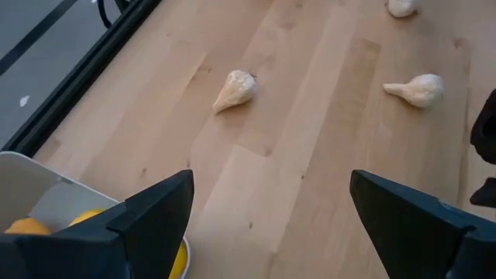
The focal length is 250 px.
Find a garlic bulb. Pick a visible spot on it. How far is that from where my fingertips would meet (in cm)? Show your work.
Where the fingertips would meet: at (273, 185), depth ≈ 11.0 cm
Garlic bulb: at (422, 90), depth ≈ 32.8 cm
Forward = object depth − fingertip depth = 32.8 − 11.0 = 21.8 cm
Right of the fingertips ≈ 21.7 cm
Down from the fingertips ≈ -8.7 cm
Straight-line distance = √(forward² + right² + down²) = √(21.8² + 21.7² + (-8.7)²) = 32.0 cm
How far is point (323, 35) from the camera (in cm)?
39.4
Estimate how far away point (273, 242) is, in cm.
27.6
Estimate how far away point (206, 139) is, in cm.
31.5
